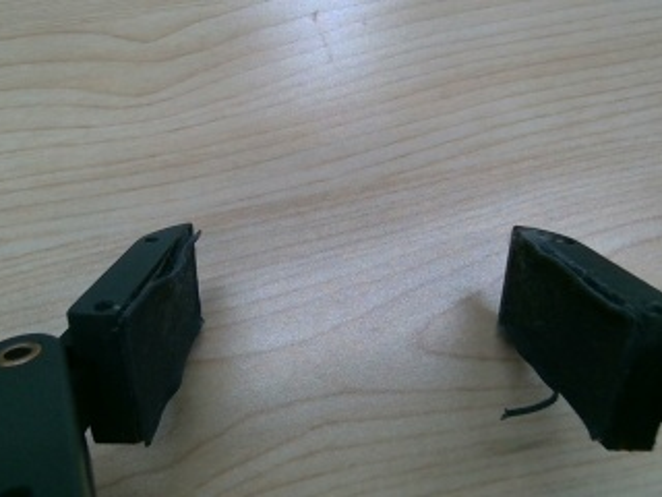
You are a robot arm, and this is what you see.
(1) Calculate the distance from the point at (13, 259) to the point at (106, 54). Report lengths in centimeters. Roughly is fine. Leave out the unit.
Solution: 8
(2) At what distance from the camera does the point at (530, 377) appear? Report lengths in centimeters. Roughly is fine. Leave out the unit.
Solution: 10
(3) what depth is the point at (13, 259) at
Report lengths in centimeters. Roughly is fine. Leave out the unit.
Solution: 11
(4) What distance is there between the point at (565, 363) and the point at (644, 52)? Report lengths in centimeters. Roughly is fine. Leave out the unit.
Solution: 13
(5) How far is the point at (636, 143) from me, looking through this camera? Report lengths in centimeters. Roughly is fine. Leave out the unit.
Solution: 14
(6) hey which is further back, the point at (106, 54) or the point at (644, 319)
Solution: point at (106, 54)
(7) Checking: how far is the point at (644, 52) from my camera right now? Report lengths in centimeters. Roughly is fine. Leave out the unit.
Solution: 15
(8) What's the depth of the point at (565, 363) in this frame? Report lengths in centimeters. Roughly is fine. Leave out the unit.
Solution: 8
